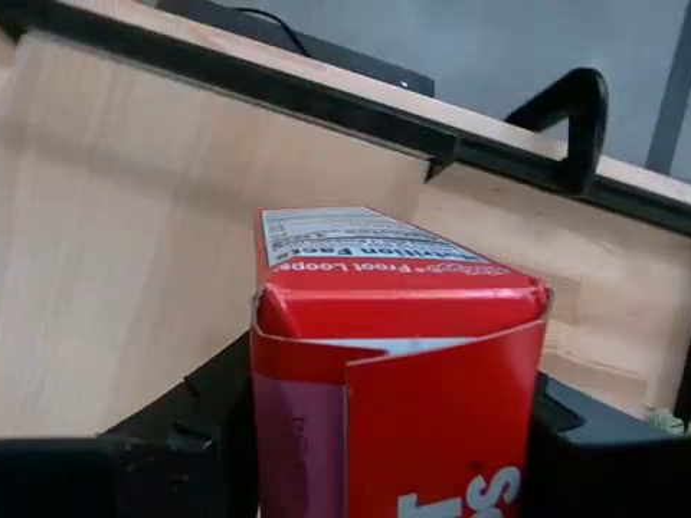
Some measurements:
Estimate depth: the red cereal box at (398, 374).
61 mm.

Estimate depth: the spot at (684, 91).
1253 mm.

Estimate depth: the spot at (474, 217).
374 mm.

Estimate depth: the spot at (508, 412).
65 mm.

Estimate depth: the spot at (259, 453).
66 mm.

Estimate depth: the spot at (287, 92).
208 mm.

